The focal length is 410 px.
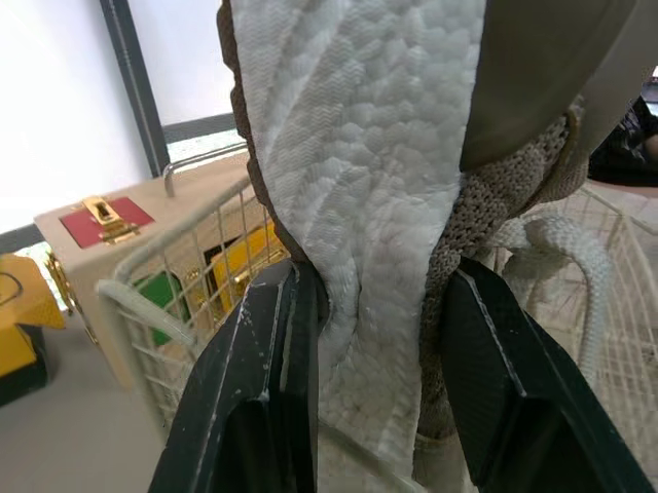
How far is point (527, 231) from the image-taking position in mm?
91

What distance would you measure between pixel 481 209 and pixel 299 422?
0.049m

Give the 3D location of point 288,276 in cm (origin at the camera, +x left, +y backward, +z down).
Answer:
(0.9, -8.2, 0.7)

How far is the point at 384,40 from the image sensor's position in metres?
0.061

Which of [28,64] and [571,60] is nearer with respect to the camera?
[571,60]

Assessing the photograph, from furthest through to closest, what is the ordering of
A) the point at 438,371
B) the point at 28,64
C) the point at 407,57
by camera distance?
the point at 28,64, the point at 438,371, the point at 407,57

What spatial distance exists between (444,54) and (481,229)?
34mm

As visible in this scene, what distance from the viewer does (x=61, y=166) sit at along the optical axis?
0.577 m

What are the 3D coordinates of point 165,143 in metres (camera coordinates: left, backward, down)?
(0.279, -0.677, -0.170)

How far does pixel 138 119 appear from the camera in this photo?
0.638 m

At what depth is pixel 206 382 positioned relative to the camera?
0.061 meters

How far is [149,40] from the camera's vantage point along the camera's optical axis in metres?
0.619

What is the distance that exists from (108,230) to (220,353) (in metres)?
0.305

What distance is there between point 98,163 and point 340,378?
2.109 feet

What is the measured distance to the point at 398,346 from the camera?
0.292 feet

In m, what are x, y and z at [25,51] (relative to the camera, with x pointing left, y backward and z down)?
(0.389, -0.511, -0.245)

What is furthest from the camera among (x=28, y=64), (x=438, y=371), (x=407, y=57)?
(x=28, y=64)

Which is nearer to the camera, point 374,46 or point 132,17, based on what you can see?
point 374,46

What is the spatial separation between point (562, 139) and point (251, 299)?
2.46 inches

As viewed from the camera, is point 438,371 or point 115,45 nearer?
point 438,371

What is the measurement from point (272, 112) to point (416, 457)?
97mm

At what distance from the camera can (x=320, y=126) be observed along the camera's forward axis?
0.227ft

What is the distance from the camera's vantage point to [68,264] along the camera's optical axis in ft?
0.944
